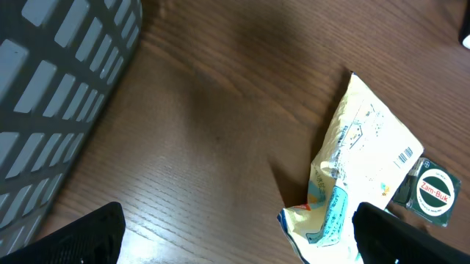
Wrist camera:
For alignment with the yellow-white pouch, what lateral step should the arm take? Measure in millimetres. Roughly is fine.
Right: 142 millimeters.
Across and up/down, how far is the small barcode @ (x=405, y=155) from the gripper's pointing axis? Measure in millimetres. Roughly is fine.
Right: 189 millimeters, down: 67 millimeters.
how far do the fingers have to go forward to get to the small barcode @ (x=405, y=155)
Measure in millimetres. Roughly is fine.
156 millimeters.
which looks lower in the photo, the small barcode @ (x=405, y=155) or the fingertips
The fingertips.
